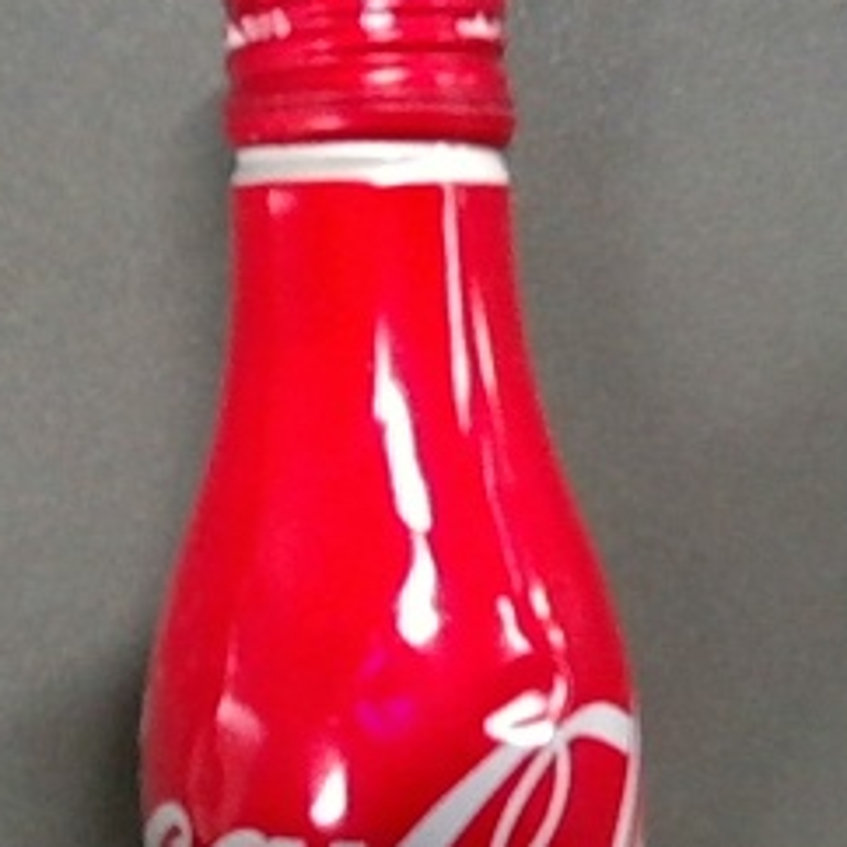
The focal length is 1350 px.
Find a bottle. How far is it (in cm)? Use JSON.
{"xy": [386, 715], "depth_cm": 11.9}
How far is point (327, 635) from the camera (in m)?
0.12
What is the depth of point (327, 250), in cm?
12.5
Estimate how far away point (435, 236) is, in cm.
12.6
